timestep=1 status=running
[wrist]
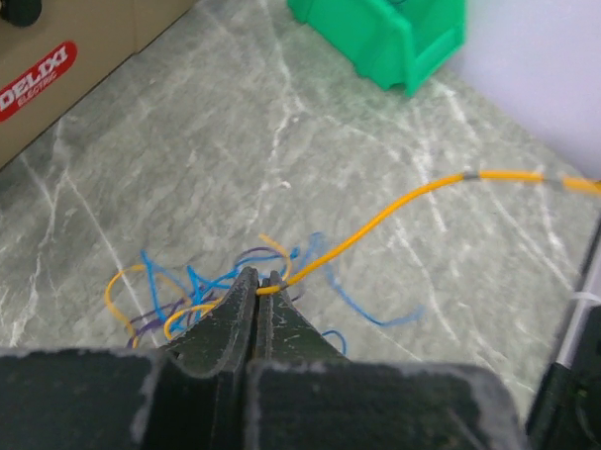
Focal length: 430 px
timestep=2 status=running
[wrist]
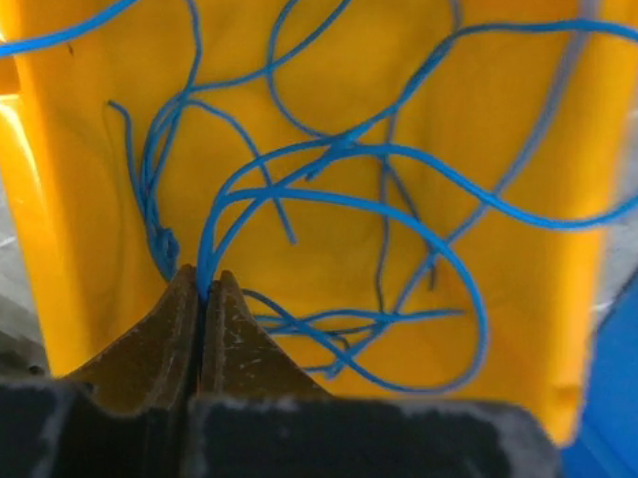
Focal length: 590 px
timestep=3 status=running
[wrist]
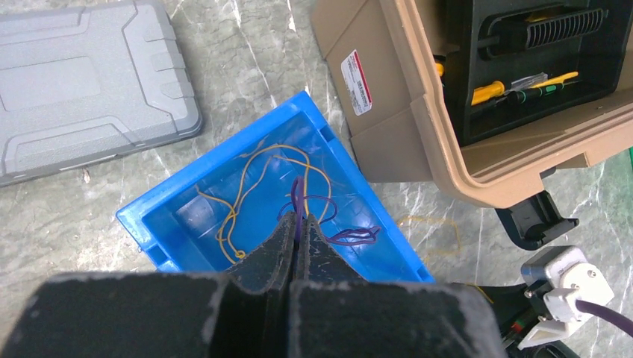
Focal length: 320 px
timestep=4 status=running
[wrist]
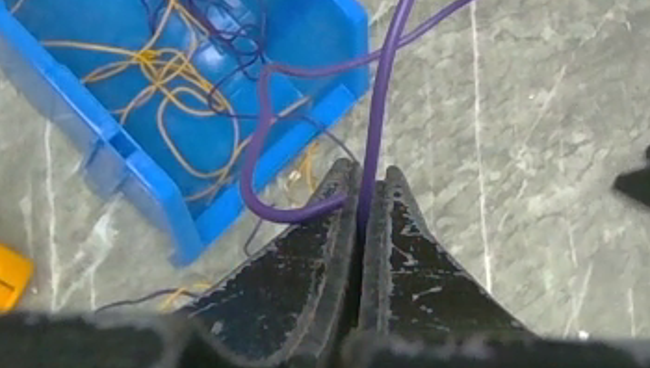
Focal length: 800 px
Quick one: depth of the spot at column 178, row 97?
Somewhere near 19.8 inches.
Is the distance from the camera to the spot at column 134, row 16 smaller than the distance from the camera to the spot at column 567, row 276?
Yes.
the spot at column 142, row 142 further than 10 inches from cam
Yes.
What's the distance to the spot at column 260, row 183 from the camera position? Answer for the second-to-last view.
13.0 inches or so.
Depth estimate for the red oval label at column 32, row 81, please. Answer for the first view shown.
Somewhere near 10.8 inches.
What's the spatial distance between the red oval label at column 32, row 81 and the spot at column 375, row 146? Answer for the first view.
Around 11.6 inches.
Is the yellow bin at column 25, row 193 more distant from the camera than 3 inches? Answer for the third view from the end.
Yes.
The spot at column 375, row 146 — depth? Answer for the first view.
16.8 inches or so.
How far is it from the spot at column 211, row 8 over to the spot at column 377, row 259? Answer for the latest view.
My estimate is 17.4 inches.
